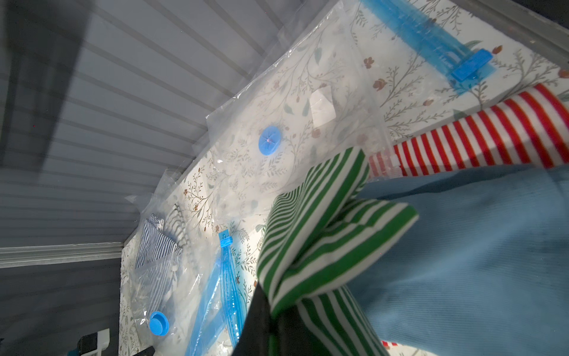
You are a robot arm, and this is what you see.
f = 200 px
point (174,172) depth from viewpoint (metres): 0.612
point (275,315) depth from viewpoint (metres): 0.070
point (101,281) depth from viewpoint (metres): 0.765
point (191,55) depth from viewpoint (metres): 0.381
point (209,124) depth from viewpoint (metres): 0.515
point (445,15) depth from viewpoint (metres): 0.240
